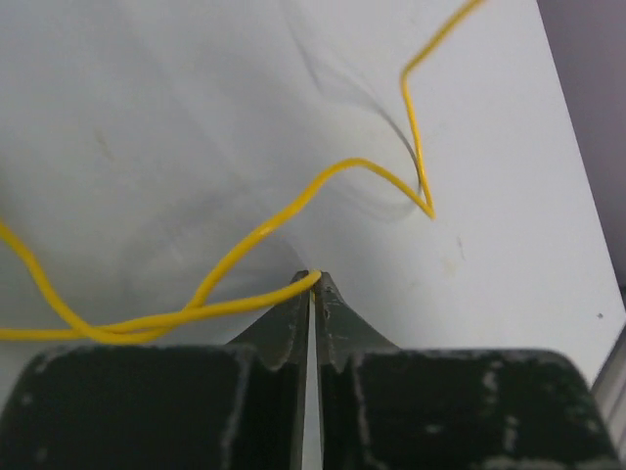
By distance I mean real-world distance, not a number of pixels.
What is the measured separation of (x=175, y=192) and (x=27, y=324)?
0.056 m

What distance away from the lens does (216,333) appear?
13.5 centimetres

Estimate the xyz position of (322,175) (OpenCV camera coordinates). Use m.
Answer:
(0.002, -0.026, 0.160)

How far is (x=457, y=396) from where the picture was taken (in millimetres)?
32

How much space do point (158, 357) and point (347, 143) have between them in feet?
0.479

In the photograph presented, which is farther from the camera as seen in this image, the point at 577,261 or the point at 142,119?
the point at 577,261

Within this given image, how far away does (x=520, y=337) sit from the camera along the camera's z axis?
0.238 m

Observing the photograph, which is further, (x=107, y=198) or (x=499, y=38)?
(x=499, y=38)

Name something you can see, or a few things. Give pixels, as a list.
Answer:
- cable [263,230]

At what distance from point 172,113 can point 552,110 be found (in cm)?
26.3

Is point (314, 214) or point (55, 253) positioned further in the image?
point (314, 214)

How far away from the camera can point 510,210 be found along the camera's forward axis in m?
0.235

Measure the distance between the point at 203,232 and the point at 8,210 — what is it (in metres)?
0.054

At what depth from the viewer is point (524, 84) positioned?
0.251 m

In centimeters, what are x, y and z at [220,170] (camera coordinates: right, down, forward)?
(-3.4, -2.4, 13.7)

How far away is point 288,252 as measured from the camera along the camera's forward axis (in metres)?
0.150

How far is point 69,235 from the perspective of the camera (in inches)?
4.38

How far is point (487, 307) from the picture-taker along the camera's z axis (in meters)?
0.220
